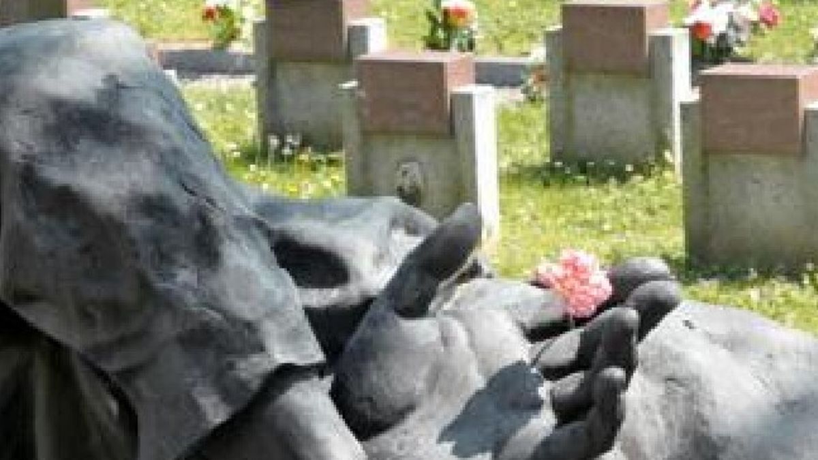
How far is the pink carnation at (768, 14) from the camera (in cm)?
1276.6
